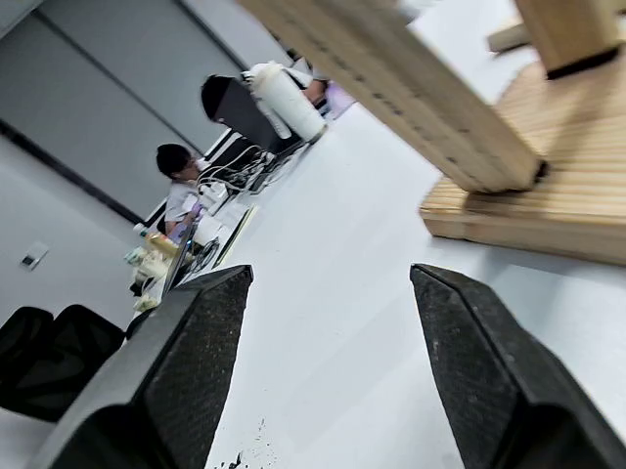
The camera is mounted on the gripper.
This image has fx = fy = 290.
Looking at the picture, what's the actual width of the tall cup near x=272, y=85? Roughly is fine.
0.07 m.
